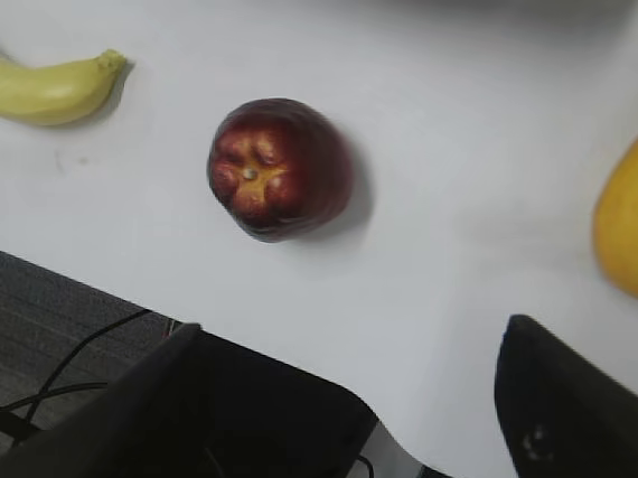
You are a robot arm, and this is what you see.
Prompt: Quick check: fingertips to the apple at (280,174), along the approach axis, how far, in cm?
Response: 13.9 centimetres

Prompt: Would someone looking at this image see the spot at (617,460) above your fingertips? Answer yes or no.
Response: no

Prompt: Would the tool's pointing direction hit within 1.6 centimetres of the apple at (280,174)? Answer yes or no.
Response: no

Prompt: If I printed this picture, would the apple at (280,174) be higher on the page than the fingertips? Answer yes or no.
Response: yes

